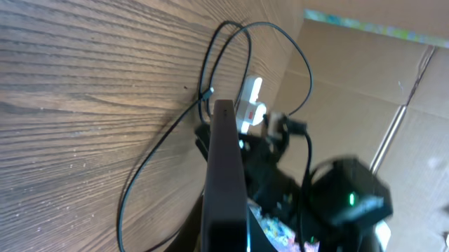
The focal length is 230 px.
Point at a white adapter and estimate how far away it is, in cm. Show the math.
Pixel: (251, 109)
Edge pixels: (239, 102), (266, 109)
Span in the image = √((266 - 239)² + (109 - 102)²) = 28 px
True span ≈ 6.9 cm
Depth = focal length · true span / span in the image = 230 · 6.9 / 28 = 56.7 cm
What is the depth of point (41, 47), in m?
0.15
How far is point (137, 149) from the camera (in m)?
0.27
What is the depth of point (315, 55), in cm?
88.5
